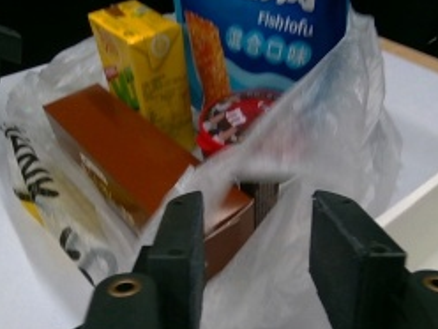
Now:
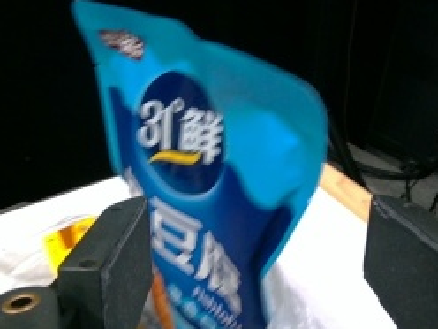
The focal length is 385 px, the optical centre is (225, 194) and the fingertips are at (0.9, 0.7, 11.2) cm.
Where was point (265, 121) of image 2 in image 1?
out of view
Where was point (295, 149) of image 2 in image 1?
out of view
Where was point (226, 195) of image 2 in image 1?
out of view
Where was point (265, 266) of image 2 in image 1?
out of view
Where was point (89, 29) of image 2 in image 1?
out of view
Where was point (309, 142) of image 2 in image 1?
out of view
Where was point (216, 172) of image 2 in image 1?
out of view
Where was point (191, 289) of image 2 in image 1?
[256, 16]
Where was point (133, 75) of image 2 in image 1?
out of view
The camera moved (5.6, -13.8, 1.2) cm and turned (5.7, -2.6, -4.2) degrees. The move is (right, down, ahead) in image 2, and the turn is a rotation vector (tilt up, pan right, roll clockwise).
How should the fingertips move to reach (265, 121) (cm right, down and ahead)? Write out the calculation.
Same point in image 1: out of view, so can't triangulate
Depth by eye ≈ 14.6 cm
Right of the camera = (x - centre x) · depth / focal length = (265 - 225) · 14.6 / 385 = 1.5 cm
Down from the camera = (y - centre y) · depth / focal length = (121 - 194) · 14.6 / 385 = -2.8 cm
From the fingertips = (right, down, depth) - fingertips = (1.5, -2.8, 14.6) - (0.9, 0.7, 11.2) = (0.6, -3.5, 3.4) cm
Would closing now pinch that exact spot? no
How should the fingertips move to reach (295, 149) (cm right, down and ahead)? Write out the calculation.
Same point in image 1: out of view, so can't triangulate
Depth by eye ≈ 13.8 cm
Right of the camera = (x - centre x) · depth / focal length = (295 - 225) · 13.8 / 385 = 2.5 cm
Down from the camera = (y - centre y) · depth / focal length = (149 - 194) · 13.8 / 385 = -1.6 cm
From the fingertips = (right, down, depth) - fingertips = (2.5, -1.6, 13.8) - (0.9, 0.7, 11.2) = (1.6, -2.3, 2.6) cm
Would closing now pinch that exact spot? no
